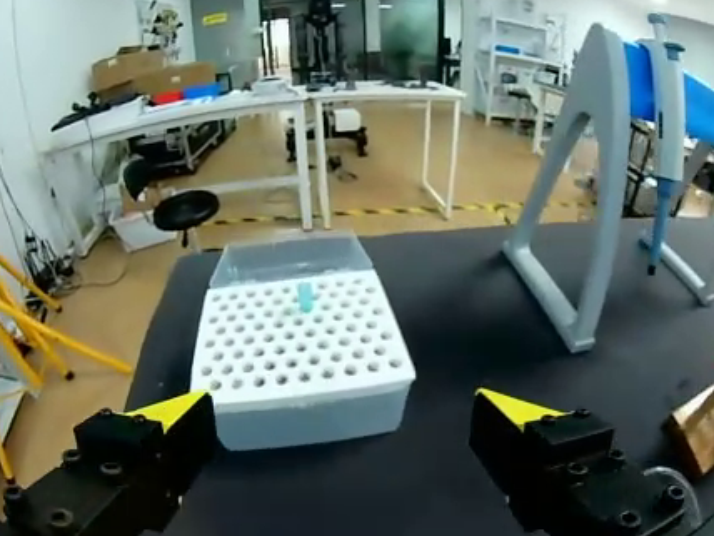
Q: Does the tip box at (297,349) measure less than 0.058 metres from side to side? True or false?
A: False.
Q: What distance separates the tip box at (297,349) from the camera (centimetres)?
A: 21.1 centimetres, roughly.
